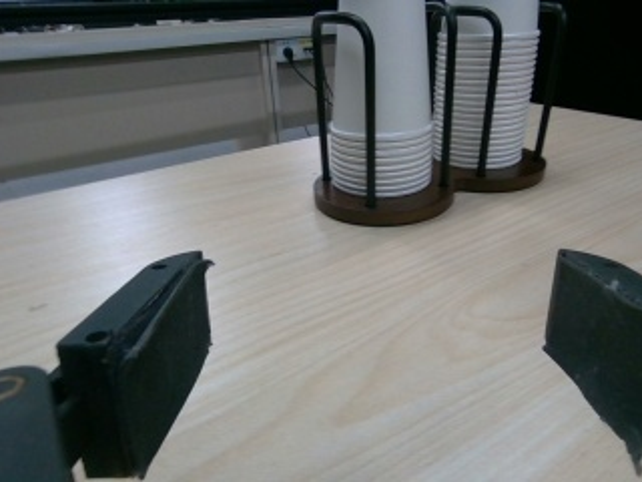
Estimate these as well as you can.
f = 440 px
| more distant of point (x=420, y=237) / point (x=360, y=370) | Point (x=420, y=237). |
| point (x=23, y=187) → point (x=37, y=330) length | 144.4 cm. |
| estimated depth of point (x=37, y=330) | 21.5 cm. |
